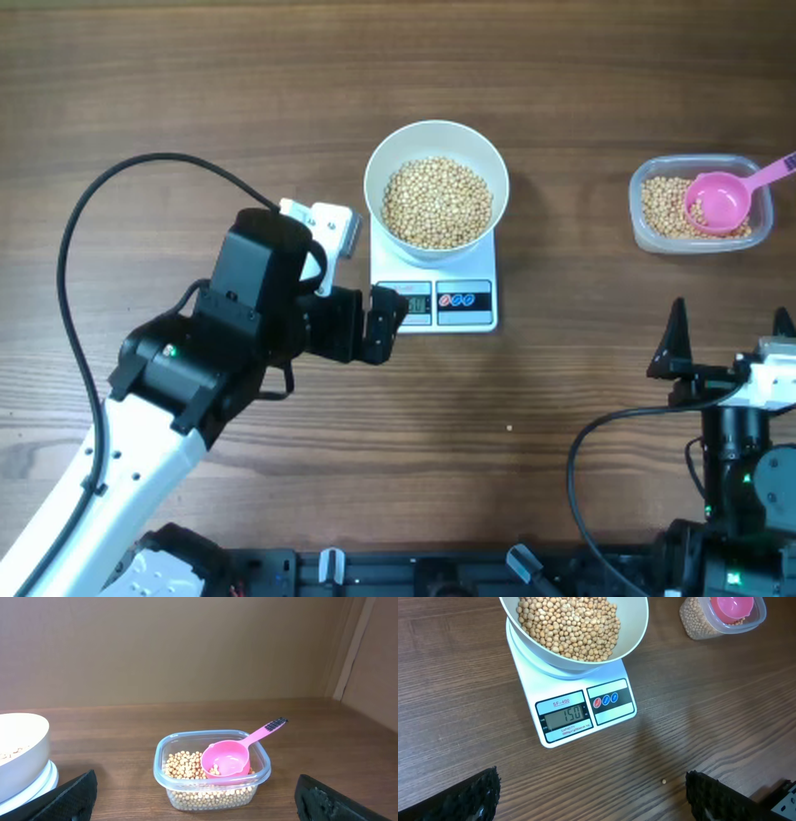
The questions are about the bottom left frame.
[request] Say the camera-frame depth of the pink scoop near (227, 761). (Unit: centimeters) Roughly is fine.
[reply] 33 centimeters
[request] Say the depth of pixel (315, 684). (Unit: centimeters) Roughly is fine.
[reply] 67 centimeters
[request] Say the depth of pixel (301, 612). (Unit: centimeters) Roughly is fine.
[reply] 57 centimeters
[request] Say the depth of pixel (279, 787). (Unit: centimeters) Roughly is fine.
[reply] 33 centimeters
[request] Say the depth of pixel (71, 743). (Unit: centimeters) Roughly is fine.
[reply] 44 centimeters
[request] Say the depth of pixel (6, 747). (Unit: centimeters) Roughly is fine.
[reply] 33 centimeters
